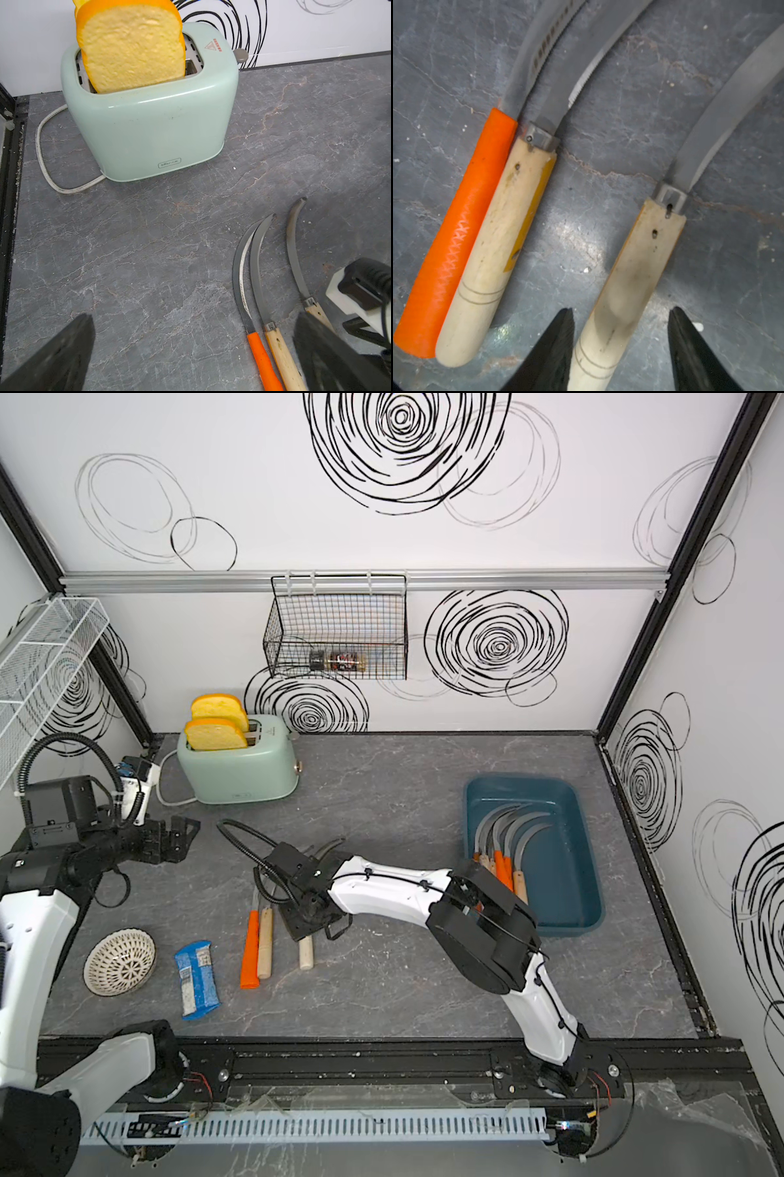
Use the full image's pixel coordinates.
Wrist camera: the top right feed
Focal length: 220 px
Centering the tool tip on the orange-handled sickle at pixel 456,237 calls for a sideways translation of 9.2 centimetres left.
